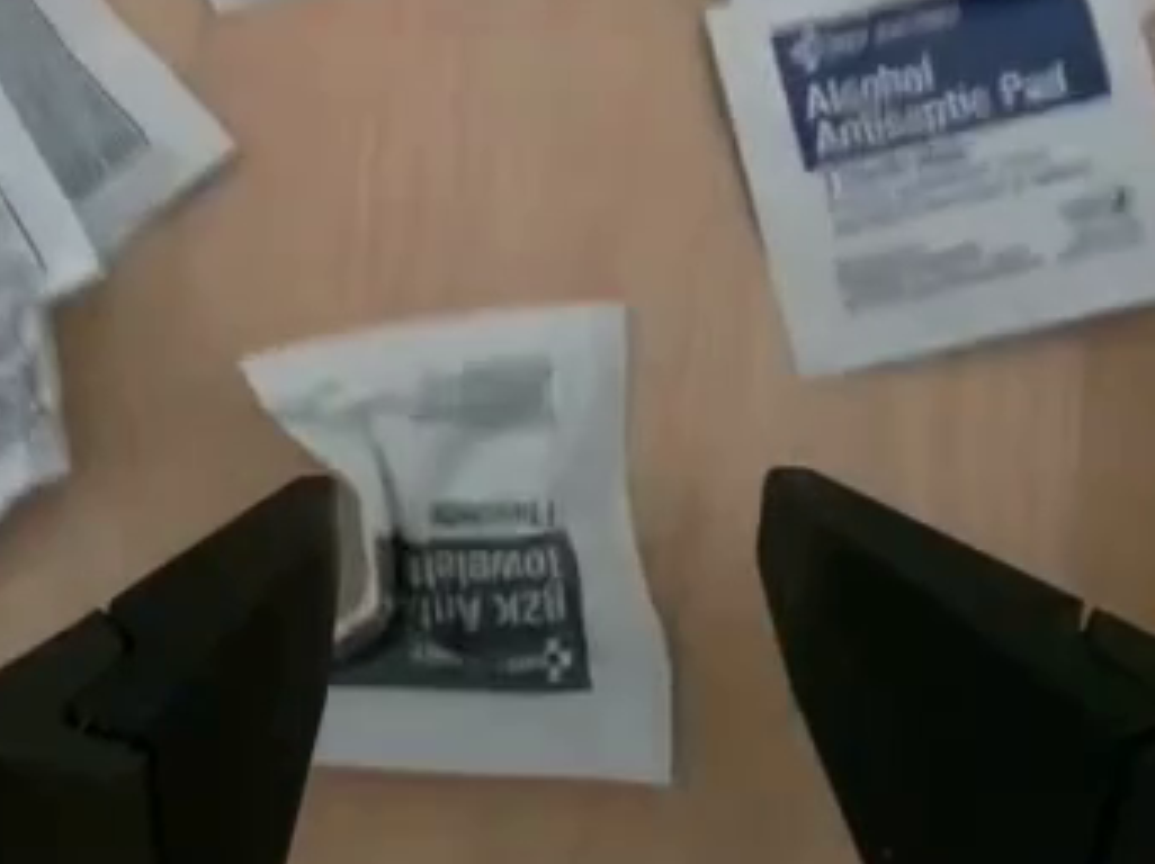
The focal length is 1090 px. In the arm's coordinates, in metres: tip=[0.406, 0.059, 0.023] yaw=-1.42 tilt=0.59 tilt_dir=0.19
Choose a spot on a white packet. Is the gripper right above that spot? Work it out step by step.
White packet: pixel (454, 416)
Going straight down, the gripper lands at: (536, 518)
Error right in the picture ≈ -0.010 m
Error up in the picture ≈ 0.013 m
Picture right, in the arm's axes = (cos(yaw), sin(yaw)) = (cos(-1.42), sin(-1.42)) = (0.150, -0.989)
Picture up, in the arm's axes = (-sin(yaw), cos(yaw)) = (0.989, 0.150)
Move = error right × picture right + error up × picture up = -0.010 × (0.150, -0.989) + 0.013 × (0.989, 0.150) = (0.011, 0.012) m
New position = tip + move = (0.406, 0.059) + (0.011, 0.012) = (0.417, 0.071) m
Length of the move = √(0.011² + 0.012²) = 0.016 m
Lined up (within 0.02 m)? 0.016 < 0.02, so yes
